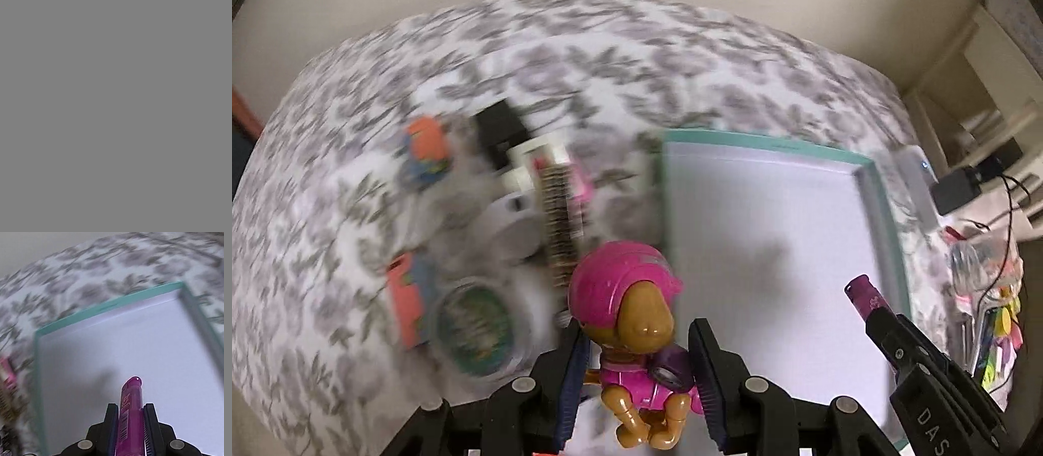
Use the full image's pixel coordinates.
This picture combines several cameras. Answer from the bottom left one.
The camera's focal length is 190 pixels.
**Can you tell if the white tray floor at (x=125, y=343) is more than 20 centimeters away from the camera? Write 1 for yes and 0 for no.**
1

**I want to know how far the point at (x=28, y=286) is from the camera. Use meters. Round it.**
0.39 meters.

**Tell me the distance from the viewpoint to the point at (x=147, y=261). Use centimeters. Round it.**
33 centimeters.

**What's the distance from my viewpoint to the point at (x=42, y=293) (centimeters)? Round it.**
36 centimeters.

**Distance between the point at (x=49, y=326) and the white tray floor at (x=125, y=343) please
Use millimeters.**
112 millimeters.

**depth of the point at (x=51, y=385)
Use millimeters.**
243 millimeters.

